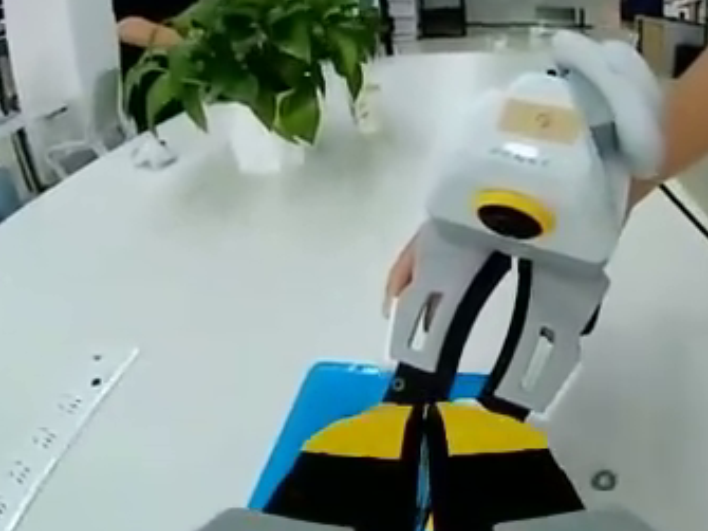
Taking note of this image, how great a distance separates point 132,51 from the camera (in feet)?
3.767

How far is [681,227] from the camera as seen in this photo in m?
0.406

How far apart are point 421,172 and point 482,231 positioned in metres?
0.477

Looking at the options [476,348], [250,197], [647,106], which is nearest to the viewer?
[647,106]

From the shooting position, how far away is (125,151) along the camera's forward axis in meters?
0.966

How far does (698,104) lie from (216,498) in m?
0.376

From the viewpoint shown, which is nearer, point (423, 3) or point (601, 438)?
point (601, 438)

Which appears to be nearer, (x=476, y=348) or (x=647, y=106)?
(x=647, y=106)

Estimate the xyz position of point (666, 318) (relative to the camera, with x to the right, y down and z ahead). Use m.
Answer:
(0.257, 0.053, 0.305)

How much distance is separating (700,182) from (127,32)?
2.787 meters

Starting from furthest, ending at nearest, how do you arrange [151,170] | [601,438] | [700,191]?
[700,191] → [151,170] → [601,438]

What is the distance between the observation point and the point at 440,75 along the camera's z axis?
123.7 cm

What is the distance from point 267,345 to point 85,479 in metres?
0.191

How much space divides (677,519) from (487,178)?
8.98 inches

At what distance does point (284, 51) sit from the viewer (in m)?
0.532

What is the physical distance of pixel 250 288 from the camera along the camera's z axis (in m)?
0.436

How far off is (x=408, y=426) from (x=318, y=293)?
31.4 centimetres

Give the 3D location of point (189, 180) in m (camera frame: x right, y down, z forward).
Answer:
(-0.285, -0.136, 0.717)

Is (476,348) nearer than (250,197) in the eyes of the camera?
Yes

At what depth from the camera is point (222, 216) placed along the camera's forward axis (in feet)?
1.917

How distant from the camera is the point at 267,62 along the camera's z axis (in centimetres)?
53.7

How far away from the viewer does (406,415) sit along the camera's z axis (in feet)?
0.375

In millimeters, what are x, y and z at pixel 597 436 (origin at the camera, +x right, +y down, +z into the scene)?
(149, 115, 240)
